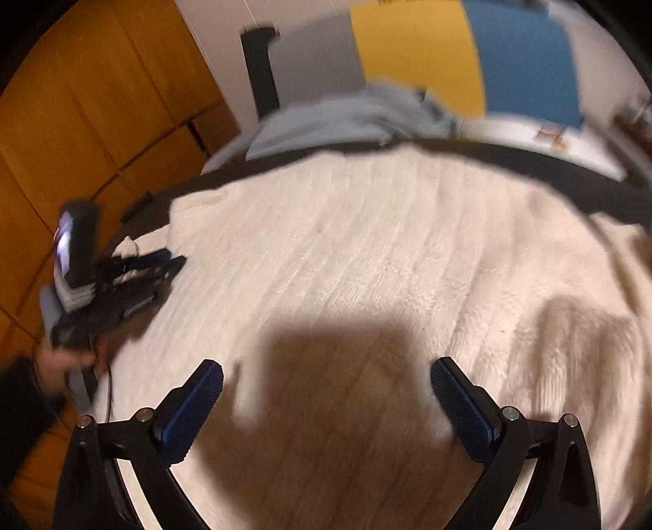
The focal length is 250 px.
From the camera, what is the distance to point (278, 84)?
74.8 cm

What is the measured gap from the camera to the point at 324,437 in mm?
113

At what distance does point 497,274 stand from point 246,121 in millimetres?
1579

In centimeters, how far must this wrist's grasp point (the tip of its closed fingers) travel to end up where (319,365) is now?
1.4

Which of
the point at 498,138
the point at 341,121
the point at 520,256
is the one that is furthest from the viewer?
the point at 341,121

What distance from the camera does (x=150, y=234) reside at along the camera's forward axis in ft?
1.315

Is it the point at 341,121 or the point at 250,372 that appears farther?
the point at 341,121

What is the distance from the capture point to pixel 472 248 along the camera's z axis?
0.499 ft

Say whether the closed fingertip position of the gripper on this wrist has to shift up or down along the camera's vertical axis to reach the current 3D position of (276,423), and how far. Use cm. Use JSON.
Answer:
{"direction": "down", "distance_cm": 4.1}

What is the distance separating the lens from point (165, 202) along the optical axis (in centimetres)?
51.8

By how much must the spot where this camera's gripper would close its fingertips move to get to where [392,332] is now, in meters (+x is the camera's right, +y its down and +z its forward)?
(0.037, -0.010, 0.008)

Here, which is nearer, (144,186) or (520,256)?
(520,256)

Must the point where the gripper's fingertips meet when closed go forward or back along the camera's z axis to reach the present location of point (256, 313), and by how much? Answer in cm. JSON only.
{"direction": "forward", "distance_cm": 4.8}

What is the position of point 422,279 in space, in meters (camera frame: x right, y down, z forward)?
(0.061, -0.004, 0.150)

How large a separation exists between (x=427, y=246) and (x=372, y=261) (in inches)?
1.63

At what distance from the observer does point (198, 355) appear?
0.170m

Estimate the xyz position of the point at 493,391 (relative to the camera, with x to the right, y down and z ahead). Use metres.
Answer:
(0.085, 0.053, 0.098)

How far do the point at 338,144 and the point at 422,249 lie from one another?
25.7 cm

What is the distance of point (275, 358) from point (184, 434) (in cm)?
8.6

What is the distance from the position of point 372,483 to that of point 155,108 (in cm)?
139.5

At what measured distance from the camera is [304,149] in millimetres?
364

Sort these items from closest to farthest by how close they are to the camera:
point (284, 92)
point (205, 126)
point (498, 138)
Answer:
point (498, 138) < point (284, 92) < point (205, 126)

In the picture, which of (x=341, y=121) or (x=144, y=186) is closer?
(x=341, y=121)

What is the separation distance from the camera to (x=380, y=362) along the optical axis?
12.9 cm

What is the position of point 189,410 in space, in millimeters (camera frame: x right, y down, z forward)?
(-50, 46, 75)

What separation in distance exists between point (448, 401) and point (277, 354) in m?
0.104

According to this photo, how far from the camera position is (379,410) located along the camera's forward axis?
11.3 cm
